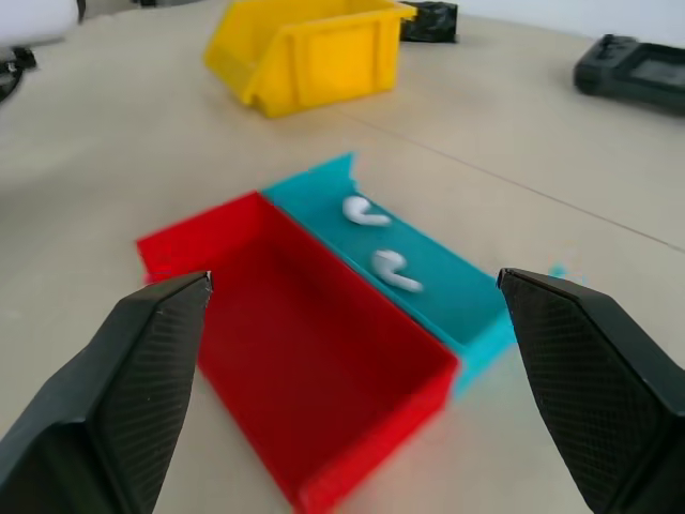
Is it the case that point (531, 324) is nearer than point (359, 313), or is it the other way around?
point (531, 324)

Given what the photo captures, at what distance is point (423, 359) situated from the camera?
0.587ft

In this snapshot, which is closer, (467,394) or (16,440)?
(16,440)

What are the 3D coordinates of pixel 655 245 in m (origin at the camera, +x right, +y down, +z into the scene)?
(0.199, -0.007, 0.260)

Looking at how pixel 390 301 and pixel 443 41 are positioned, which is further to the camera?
pixel 443 41

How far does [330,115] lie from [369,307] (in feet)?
0.927

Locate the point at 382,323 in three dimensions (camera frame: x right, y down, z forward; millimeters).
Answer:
(21, 31, 196)

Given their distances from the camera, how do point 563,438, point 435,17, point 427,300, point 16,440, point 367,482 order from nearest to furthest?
point 16,440, point 563,438, point 367,482, point 427,300, point 435,17

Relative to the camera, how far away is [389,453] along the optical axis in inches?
6.57

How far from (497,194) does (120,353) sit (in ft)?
0.963

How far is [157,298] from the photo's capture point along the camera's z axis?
0.249ft

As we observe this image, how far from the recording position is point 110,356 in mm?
62

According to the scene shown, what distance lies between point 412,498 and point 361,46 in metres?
0.387

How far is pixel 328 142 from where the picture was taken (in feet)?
1.268

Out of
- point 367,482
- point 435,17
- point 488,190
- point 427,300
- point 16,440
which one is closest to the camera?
point 16,440

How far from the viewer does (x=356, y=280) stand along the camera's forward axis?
0.661ft

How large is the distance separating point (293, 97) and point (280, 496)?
350 millimetres

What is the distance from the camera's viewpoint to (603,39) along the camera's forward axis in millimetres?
461

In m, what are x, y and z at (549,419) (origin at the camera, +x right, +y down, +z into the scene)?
(0.041, 0.031, 0.080)

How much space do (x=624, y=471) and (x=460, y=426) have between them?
0.123 m

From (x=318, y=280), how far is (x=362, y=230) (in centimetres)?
5.7

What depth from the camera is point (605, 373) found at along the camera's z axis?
65mm

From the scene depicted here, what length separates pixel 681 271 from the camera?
0.243 meters
